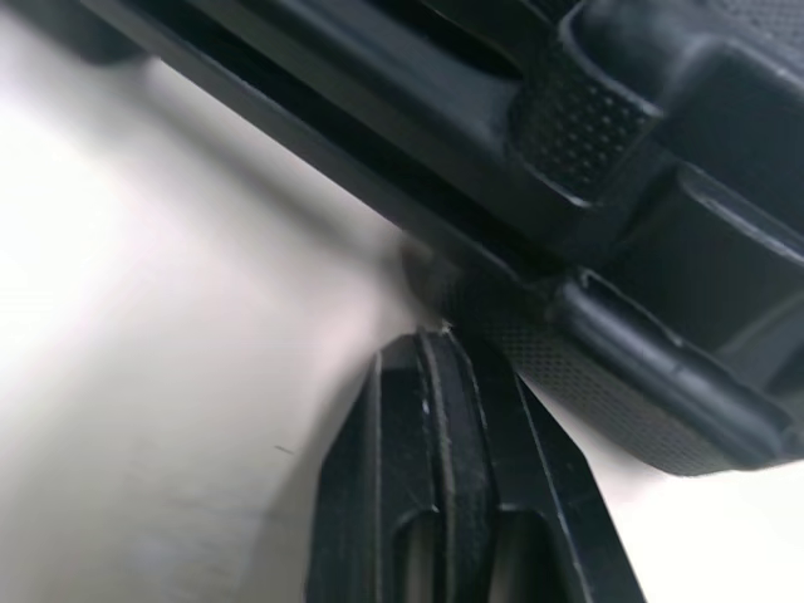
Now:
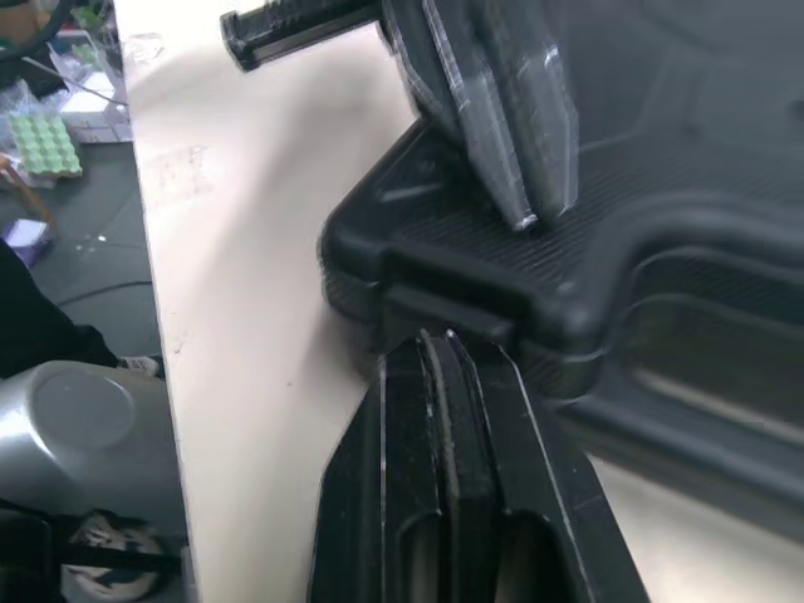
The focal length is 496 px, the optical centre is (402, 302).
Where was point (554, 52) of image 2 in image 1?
out of view
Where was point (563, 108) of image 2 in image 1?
out of view
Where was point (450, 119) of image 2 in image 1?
out of view
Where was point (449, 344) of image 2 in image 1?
on the gripper
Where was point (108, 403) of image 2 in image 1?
out of view
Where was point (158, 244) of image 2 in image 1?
out of view
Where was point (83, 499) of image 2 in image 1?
out of view
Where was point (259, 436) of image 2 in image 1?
out of view
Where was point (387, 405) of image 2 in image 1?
on the gripper
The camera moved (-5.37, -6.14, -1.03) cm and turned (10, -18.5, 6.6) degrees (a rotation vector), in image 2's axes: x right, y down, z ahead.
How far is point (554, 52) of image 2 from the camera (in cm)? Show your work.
Match in image 1: out of view, so can't triangulate
Depth ≈ 9.5 cm
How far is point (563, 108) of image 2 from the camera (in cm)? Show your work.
Match in image 1: out of view, so can't triangulate
Depth ≈ 9.4 cm
